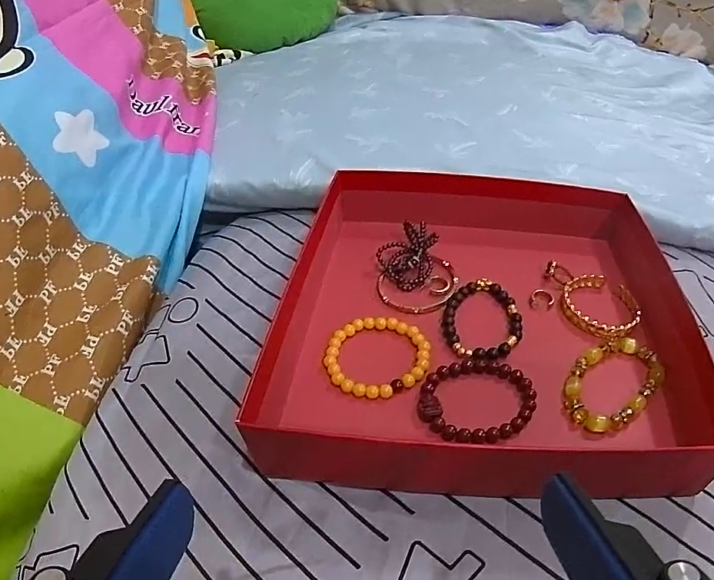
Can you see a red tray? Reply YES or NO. YES
